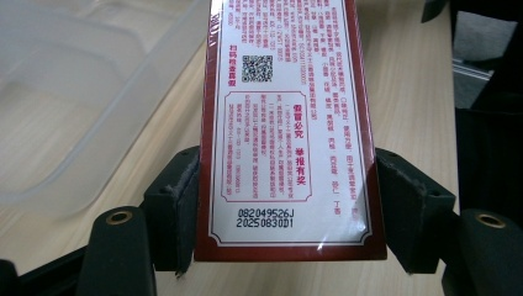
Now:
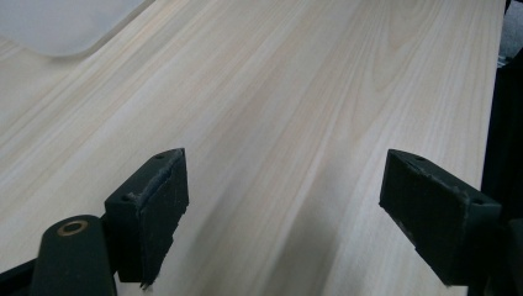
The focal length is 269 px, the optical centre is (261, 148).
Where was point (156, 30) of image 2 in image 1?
[151, 161]
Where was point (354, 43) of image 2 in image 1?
hidden
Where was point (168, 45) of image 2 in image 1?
hidden
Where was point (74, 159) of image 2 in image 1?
out of view
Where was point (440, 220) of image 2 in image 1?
on the gripper
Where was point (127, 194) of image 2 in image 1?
on the gripper
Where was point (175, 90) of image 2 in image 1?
hidden
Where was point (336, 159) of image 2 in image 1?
[333, 271]
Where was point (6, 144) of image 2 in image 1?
out of view
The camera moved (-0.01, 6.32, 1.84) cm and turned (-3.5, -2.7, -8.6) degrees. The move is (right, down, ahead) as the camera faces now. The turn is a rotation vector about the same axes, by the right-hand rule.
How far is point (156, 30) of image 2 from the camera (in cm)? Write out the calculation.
In image 1: (151, 161)
Lens distortion: small
Without the rotation = (151, 161) rotated by (3.5, 2.7, 8.6) degrees = (166, 129)
Parallax in y = 129 - 30 = 99 px
Pixels from centre = 129 - 148 = -19 px
Depth = (focal length * move down - pixels from centre * move ahead) / parallax = (269 * 6.32 - (-19) * 1.84) / 99 = (1700.08 - (-34.96)) / 99 = 1735.04 / 99 = 17.5 cm
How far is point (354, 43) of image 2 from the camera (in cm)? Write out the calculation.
In image 1: hidden, so can't triangulate
Depth: about 18.2 cm
